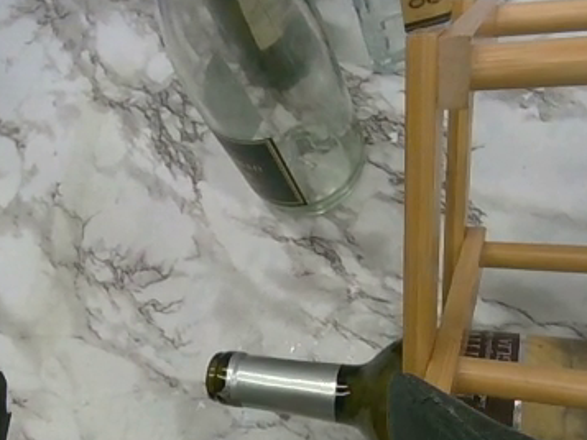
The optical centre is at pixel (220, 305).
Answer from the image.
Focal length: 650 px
vector from the fingertips to the wine bottle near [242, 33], camera axes (x right, y down, z forward), in millimetres?
Answer:
[16, -144, 144]
Please provide the x, y, z coordinates, in millimetres, of the label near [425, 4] in a frame centered at the closed fingertips of the gripper and aligned with the camera (x right, y down, z forward).
Answer:
[132, -205, 244]
